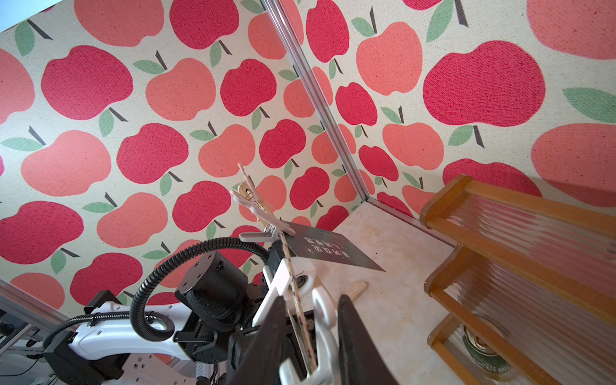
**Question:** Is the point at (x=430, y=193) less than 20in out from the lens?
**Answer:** no

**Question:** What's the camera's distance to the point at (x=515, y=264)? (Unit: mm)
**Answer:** I'd say 240mm.

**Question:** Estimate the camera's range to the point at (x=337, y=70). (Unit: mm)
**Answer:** Its depth is about 638mm.

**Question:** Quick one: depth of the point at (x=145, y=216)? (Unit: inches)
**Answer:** That's 27in.

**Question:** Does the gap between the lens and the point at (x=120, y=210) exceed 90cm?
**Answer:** no

